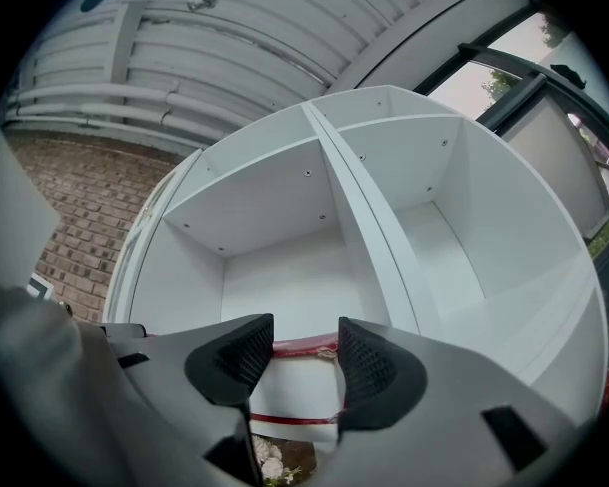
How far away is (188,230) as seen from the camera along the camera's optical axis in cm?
34.7

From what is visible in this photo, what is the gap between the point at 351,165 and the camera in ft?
0.51

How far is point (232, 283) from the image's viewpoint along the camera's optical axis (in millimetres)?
441

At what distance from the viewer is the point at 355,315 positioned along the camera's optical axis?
300 mm

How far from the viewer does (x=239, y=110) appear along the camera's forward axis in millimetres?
1074

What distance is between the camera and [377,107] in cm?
37.7

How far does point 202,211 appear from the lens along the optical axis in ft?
1.01

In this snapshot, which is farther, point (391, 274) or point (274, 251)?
point (274, 251)

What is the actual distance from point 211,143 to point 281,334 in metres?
1.36

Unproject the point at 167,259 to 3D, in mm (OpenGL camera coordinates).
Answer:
(-326, -39, -287)

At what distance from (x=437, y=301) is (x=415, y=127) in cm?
34.7

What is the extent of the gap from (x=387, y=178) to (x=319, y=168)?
155mm

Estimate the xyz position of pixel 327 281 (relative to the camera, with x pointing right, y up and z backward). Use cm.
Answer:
(5.5, -9.1, -35.5)

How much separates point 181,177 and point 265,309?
1.521ft

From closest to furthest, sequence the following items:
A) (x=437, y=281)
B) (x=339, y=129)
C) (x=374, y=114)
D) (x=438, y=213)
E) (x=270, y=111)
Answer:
(x=339, y=129)
(x=437, y=281)
(x=438, y=213)
(x=374, y=114)
(x=270, y=111)

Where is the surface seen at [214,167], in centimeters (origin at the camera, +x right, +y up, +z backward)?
(-35.7, 30.0, -50.9)

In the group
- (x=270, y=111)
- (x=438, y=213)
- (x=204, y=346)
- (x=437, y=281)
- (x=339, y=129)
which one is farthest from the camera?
(x=270, y=111)

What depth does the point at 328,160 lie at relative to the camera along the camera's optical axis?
18.7cm

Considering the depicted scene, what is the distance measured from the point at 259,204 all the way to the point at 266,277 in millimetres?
205

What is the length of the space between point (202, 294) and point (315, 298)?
0.31 meters

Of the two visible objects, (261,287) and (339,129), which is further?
(261,287)

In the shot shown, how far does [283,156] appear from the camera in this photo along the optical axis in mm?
235
